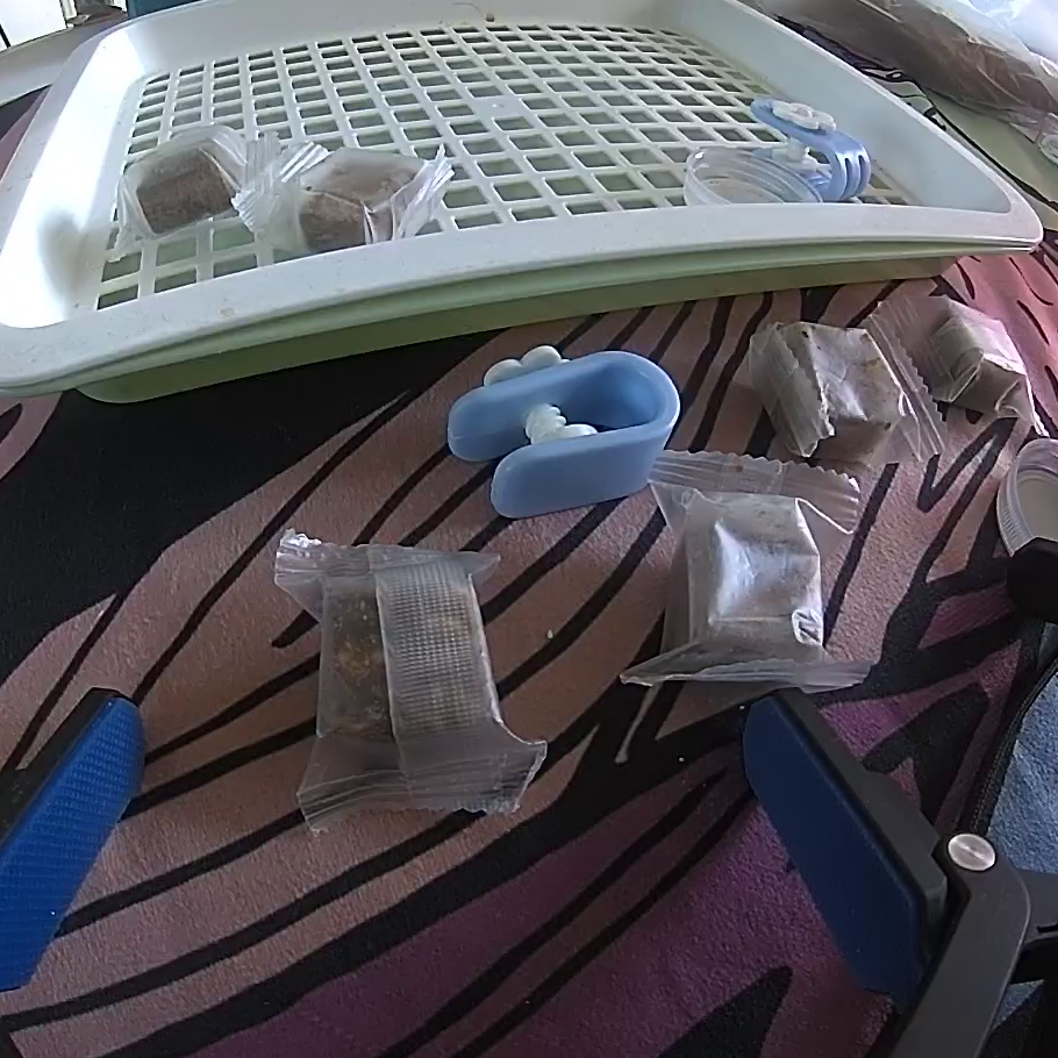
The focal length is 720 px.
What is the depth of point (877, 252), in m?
0.14
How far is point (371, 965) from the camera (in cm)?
8.9
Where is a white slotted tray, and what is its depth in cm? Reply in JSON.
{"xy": [566, 92], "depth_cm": 23.6}
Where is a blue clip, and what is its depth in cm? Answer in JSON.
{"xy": [624, 397], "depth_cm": 13.5}
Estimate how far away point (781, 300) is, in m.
0.18
